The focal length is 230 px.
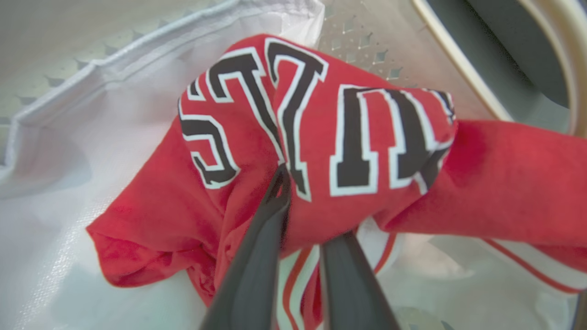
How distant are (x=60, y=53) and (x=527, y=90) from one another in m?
0.470

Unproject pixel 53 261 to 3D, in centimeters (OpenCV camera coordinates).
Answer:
(-12.7, 5.5, 11.0)

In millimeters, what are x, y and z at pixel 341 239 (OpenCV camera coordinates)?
(16, 26, 72)

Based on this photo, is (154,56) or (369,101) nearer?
(369,101)

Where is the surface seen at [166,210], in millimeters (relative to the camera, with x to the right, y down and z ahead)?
(-68, 28, 117)

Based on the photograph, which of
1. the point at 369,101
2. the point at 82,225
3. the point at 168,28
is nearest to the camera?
the point at 369,101

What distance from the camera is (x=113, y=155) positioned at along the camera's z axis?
118 millimetres

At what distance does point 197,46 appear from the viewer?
113 millimetres

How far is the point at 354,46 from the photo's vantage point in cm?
12.6

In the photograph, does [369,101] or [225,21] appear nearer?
[369,101]

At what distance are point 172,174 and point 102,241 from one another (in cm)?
5.0

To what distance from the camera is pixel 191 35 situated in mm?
107

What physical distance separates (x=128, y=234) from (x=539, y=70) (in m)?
0.418

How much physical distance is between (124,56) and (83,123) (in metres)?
0.036

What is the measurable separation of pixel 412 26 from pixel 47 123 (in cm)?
16.4

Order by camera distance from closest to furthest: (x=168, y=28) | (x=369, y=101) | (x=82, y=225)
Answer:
(x=369, y=101)
(x=168, y=28)
(x=82, y=225)

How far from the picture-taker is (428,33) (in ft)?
0.329

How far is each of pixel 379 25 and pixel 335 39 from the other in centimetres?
2.5

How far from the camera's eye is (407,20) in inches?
4.02

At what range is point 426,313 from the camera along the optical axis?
0.122 metres

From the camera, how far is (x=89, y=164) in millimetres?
110

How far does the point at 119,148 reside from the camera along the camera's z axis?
0.119m
